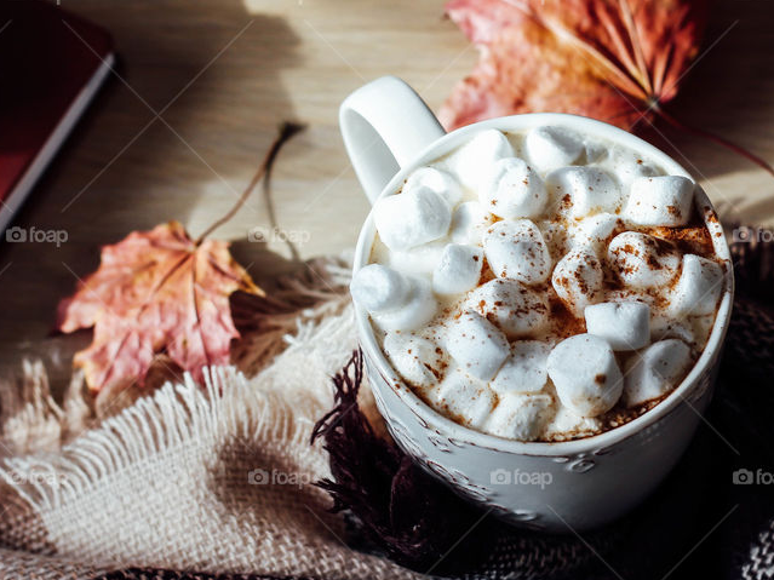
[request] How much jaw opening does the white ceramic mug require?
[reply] 0.089 m.
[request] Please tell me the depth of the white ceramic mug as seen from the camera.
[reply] 0.311 m.
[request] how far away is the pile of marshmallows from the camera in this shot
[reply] 0.314 m.
